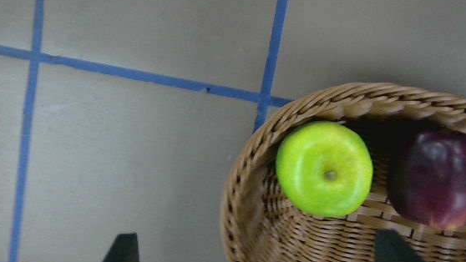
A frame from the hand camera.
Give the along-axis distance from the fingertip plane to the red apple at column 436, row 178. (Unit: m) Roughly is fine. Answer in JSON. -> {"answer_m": 0.15}
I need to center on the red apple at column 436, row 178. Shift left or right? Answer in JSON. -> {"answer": "right"}
